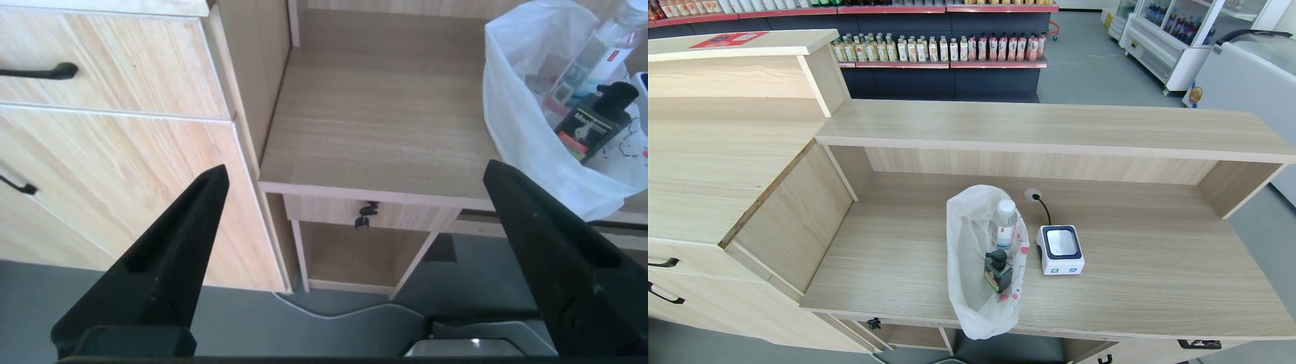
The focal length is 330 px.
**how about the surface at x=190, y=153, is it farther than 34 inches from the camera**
No

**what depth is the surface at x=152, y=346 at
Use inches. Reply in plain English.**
The depth is 2.5 inches.

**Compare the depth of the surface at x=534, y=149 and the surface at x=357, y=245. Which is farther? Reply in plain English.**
It would be the surface at x=357, y=245.

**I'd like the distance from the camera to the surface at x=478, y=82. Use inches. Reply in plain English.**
About 24.1 inches from the camera.

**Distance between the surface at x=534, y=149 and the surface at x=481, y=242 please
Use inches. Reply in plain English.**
34.2 inches

